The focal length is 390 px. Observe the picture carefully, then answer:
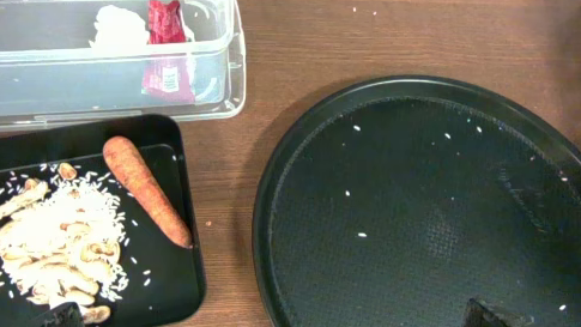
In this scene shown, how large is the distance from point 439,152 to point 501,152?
7.2 cm

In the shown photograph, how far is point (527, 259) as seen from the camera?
37.5 centimetres

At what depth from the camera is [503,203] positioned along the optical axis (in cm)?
40.1

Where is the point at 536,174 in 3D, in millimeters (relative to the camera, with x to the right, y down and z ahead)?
(261, 12, 421)

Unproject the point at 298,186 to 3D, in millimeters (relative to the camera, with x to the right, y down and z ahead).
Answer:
(8, 22, 380)

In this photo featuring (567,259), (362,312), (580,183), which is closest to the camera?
(362,312)

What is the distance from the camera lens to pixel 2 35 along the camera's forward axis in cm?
42.9

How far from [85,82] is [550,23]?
1.892 ft

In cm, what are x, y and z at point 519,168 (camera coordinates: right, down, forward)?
(24.4, 0.5, 42.2)

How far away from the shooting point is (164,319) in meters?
0.312

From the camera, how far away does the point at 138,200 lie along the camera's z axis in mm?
343

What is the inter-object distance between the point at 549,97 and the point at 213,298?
0.450 m

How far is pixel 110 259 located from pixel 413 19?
1.480 feet

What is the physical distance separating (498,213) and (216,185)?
28.4 cm

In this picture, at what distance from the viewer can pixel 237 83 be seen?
1.394 feet

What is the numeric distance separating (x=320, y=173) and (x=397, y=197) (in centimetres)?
7.9

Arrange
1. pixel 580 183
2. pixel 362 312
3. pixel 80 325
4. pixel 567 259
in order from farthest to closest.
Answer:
pixel 580 183 → pixel 567 259 → pixel 362 312 → pixel 80 325

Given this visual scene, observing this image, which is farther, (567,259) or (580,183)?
(580,183)

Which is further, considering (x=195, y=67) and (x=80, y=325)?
(x=195, y=67)

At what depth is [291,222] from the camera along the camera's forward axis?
363 mm

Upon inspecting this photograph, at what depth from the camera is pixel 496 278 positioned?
0.362 metres

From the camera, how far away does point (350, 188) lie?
38.6 cm

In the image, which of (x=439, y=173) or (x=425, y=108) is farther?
(x=425, y=108)
